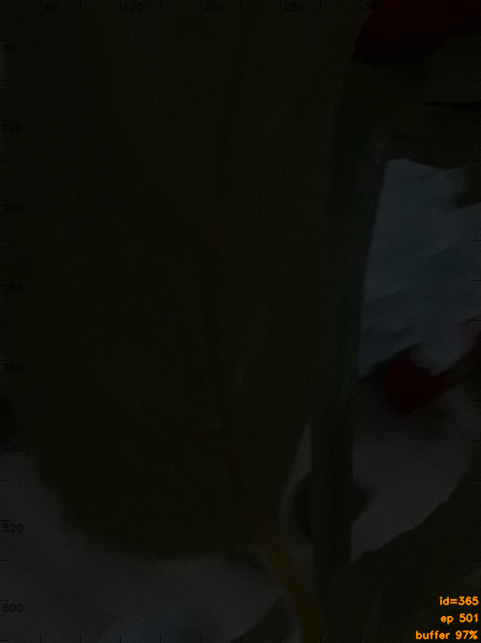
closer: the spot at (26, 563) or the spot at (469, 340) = The spot at (26, 563)
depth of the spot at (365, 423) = 504 mm
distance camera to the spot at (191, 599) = 376 mm
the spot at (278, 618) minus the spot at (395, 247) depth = -213 mm
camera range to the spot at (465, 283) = 475 mm
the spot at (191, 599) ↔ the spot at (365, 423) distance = 176 mm
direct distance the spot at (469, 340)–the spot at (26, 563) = 275 mm
